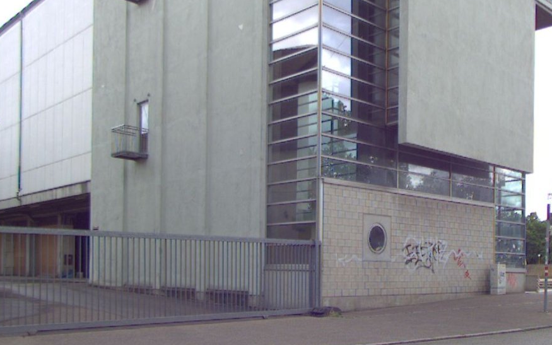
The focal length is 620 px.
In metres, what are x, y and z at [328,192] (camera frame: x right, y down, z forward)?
(1.54, 0.56, 17.90)

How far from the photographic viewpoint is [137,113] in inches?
1016

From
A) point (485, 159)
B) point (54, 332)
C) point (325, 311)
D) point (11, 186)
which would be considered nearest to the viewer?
point (54, 332)

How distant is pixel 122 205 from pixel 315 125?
11.4 metres

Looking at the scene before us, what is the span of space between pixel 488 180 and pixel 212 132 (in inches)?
421

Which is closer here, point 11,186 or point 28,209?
point 11,186

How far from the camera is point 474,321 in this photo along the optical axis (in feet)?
45.7

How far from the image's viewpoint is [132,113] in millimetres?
26055

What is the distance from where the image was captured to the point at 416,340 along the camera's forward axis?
10950 mm

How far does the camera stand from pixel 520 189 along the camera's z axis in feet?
83.0

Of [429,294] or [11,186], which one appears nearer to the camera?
[429,294]

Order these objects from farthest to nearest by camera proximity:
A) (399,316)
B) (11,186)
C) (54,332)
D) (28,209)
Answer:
(28,209)
(11,186)
(399,316)
(54,332)

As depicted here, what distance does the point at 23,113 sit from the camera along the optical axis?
39.9m

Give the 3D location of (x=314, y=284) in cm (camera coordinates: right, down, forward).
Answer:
(108, 297, 1700)

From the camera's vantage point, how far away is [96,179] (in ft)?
91.6

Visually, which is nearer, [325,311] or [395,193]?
[325,311]

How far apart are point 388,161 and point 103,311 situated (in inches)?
388

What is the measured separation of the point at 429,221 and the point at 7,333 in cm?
1394

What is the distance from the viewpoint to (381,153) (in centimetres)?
1987

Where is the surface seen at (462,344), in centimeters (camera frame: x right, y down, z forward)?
(325, 285, 1034)

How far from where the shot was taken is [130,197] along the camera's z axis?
25663mm

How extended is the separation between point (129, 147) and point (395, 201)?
35.1 ft

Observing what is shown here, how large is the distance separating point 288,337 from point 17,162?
33.1m
